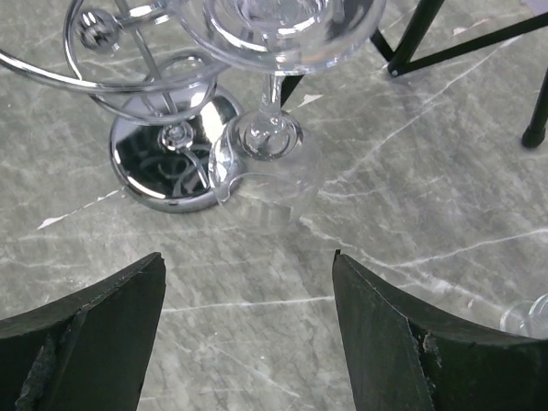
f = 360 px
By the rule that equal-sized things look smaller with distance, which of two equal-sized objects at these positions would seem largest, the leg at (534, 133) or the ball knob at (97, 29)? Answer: the ball knob
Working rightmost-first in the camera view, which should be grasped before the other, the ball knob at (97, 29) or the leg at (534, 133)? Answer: the leg
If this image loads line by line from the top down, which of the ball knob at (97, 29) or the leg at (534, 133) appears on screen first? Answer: the ball knob
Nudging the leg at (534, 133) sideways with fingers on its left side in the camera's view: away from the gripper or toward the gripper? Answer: away from the gripper
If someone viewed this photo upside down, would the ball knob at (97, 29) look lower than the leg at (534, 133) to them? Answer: yes
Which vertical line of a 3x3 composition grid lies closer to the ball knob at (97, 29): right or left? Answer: left
